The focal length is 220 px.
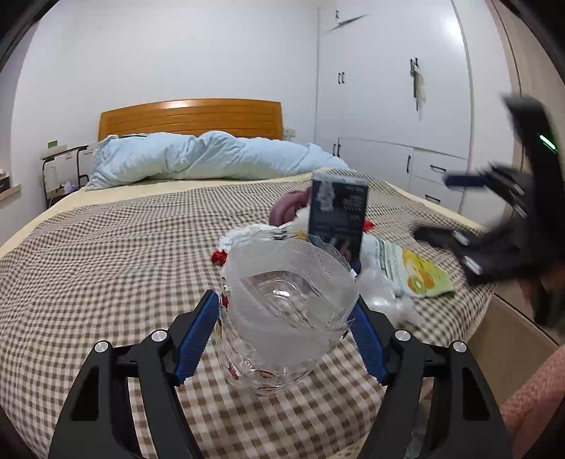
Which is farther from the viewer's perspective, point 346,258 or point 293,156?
point 293,156

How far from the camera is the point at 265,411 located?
0.119 m

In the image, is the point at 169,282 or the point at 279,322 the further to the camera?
the point at 169,282

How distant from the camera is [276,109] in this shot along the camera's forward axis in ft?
6.231

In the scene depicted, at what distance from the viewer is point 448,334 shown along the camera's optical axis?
177 millimetres

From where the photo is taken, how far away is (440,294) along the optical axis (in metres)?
0.240

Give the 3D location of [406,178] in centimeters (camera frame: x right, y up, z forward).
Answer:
(90.6, 42.1, 132.4)

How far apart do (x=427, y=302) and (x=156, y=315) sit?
1.053ft

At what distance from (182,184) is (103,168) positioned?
58.7 centimetres

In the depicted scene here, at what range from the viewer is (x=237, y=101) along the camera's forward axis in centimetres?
171.9

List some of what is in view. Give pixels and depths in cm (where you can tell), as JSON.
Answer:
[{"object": "dark box", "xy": [337, 215], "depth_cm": 21.9}, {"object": "checked bedspread", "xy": [106, 254], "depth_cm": 30.3}, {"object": "clear plastic container", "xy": [289, 314]}]

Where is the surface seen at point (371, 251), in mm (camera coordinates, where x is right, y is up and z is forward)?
(129, -20, 287)

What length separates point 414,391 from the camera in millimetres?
45

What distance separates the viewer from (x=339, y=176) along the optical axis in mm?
216

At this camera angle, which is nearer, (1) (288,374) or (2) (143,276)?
(1) (288,374)

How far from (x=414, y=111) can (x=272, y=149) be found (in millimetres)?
1068

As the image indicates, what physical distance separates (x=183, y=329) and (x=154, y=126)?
6.626 feet

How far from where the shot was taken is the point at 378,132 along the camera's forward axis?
1454mm
